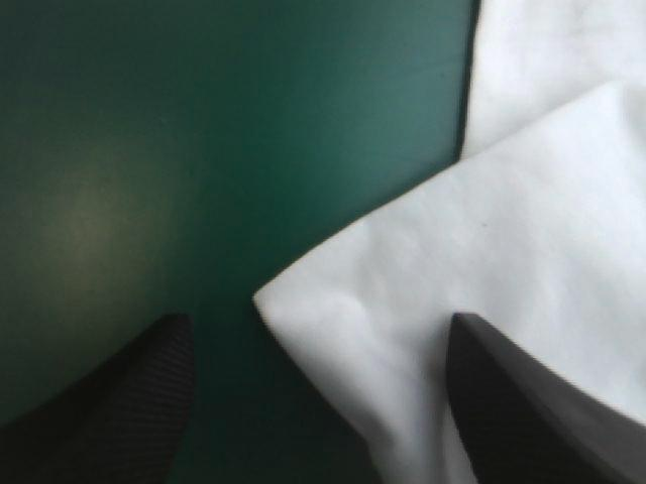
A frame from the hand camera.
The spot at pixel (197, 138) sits 134 mm from the camera.
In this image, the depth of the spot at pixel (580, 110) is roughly 129 mm.
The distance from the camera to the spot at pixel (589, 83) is 134 mm.
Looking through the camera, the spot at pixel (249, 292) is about 133 mm away.
